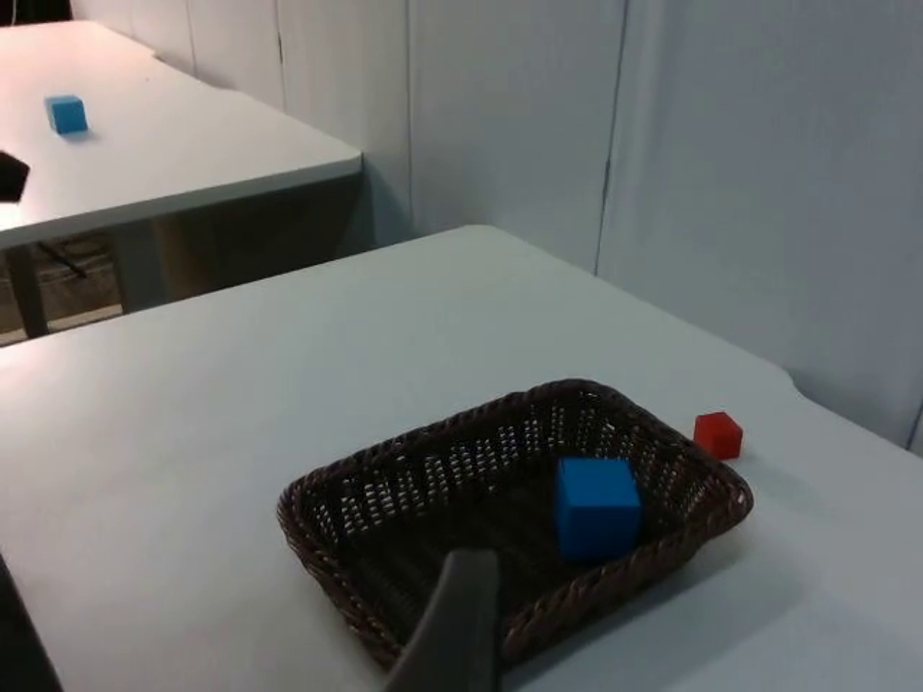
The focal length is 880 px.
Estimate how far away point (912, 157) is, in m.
0.710
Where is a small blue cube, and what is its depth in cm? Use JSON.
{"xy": [65, 111], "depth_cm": 142.5}
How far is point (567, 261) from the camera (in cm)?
108.0
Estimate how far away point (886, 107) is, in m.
0.713
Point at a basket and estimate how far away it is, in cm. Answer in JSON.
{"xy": [362, 498], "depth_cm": 61.8}
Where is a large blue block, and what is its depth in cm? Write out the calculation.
Pixel: (599, 506)
Edges: (555, 510), (642, 510)
Apparent size = 642 - 555 = 87 px
Real size ≈ 5.9 cm
Distance from the camera = focal length · real size / apparent size = 880 · 5.9 / 87 = 59.7 cm
